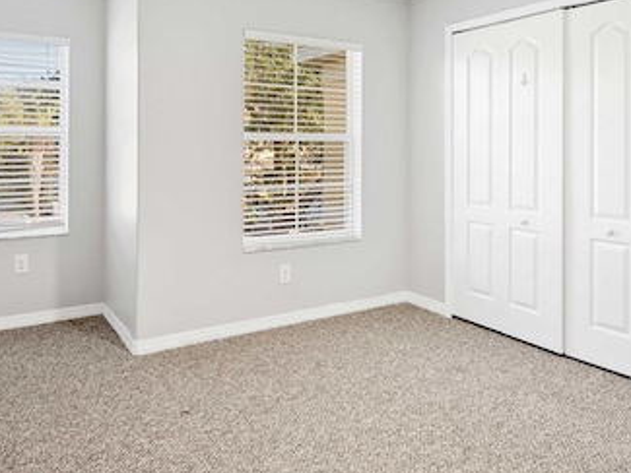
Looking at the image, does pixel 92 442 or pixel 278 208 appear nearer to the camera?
pixel 92 442

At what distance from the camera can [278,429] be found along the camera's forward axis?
2.93 m

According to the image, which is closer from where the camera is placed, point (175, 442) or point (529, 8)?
point (175, 442)

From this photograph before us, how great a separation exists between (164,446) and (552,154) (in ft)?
8.77

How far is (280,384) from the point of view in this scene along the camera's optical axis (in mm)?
3443

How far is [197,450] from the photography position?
2.75 meters

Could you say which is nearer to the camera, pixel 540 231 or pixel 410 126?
pixel 540 231

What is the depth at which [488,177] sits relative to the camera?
421cm

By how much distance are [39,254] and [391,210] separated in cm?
259

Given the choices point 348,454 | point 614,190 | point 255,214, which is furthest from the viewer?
point 255,214

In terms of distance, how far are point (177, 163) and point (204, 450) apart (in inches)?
73.2

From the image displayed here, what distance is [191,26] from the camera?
12.8 feet

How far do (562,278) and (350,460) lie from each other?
1.88 m

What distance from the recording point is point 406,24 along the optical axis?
4.78m

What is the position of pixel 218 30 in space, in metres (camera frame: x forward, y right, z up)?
(3.99, -0.63, 1.36)

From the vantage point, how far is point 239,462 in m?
2.65

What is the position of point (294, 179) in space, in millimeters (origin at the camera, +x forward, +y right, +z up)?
(4530, -152, 426)

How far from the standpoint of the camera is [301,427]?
9.66ft

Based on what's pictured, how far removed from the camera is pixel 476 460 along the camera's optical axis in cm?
263

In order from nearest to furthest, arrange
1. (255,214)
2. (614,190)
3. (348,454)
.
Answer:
(348,454) → (614,190) → (255,214)

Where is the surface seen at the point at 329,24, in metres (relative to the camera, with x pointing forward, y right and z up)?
(4.43, 0.10, 1.56)

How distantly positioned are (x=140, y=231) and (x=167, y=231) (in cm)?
17

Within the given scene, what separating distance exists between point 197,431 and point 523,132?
2600mm
